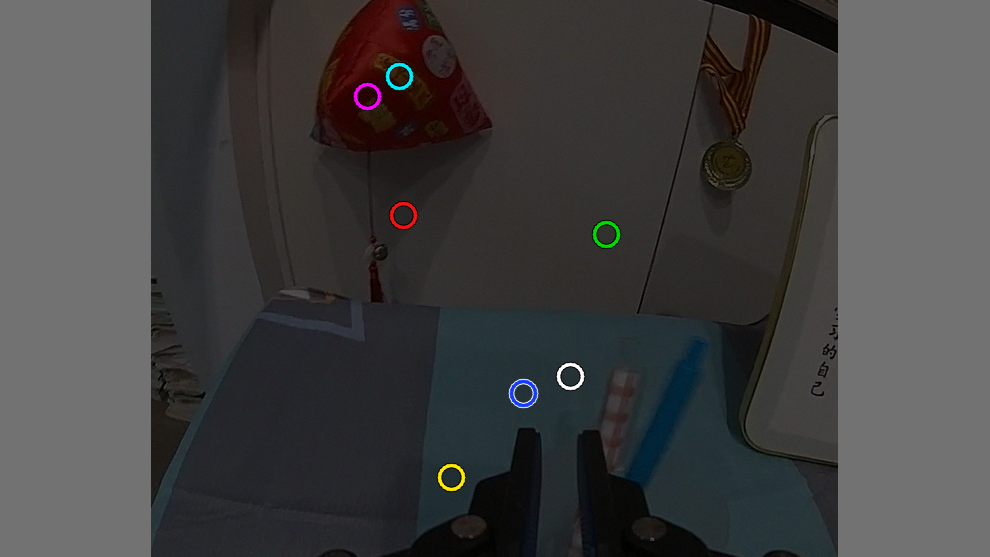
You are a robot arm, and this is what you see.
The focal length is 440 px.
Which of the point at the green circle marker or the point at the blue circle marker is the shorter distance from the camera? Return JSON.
{"value": "point at the blue circle marker"}
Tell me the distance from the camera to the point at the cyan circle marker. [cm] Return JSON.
{"value_cm": 34.5}
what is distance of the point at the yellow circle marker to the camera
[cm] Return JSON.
{"value_cm": 23.1}
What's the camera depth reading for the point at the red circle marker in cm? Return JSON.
{"value_cm": 55.6}
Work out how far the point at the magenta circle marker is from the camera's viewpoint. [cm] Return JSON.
{"value_cm": 33.2}
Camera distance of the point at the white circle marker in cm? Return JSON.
{"value_cm": 30.6}
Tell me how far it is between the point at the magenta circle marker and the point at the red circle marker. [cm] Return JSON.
{"value_cm": 23.5}
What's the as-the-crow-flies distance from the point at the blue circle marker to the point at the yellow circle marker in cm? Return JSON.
{"value_cm": 8.3}
